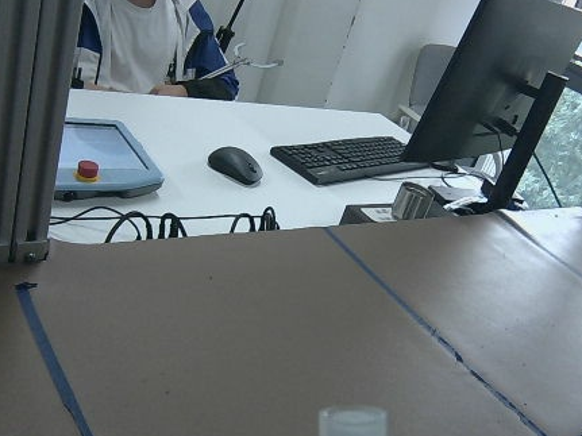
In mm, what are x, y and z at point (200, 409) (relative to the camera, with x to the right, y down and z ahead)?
(-72, 154, 503)

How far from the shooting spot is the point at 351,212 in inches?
40.01

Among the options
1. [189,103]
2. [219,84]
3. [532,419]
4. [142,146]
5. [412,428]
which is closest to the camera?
[412,428]

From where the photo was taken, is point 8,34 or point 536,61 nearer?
point 8,34

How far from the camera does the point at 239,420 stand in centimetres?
50.5

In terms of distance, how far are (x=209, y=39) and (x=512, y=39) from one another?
3.158 feet

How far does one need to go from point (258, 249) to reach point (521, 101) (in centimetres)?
76.4

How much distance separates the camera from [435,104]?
3.375ft

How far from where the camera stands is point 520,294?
85.8 centimetres

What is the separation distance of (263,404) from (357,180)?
0.835m

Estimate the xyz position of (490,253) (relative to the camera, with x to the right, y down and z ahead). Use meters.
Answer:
(0.306, 0.054, 0.952)

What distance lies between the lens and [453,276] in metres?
0.845

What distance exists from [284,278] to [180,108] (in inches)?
29.70

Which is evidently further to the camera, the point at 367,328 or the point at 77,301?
the point at 367,328

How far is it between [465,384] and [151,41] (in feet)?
4.329

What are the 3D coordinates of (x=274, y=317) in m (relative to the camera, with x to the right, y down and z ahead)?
(-0.016, 0.102, 0.642)

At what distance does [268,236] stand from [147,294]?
0.211 meters

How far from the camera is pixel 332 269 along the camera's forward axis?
0.762 metres

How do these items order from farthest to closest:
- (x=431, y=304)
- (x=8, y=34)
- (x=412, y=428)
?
(x=431, y=304) > (x=412, y=428) > (x=8, y=34)

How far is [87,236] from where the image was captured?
0.837 meters

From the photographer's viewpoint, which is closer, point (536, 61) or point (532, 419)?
point (532, 419)

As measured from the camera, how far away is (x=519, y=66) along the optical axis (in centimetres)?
116.1

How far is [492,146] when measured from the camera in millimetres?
1275
